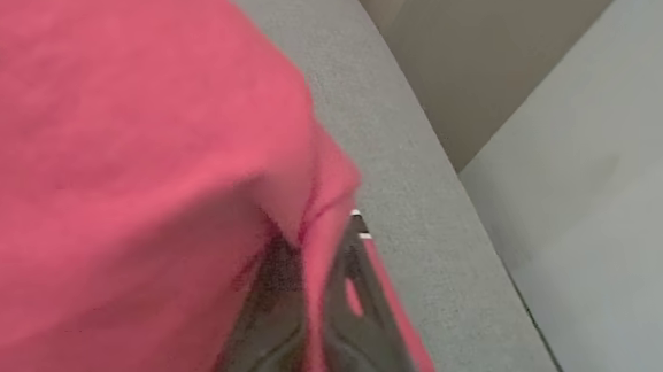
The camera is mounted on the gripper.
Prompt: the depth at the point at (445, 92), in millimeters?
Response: 560 mm

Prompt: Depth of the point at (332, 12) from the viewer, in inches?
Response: 17.5 in

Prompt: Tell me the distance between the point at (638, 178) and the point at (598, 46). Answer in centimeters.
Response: 13.4 cm

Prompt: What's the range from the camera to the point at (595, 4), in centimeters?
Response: 53.8 cm

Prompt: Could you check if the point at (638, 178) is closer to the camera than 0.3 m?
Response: no

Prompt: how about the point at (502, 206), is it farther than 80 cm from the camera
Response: no

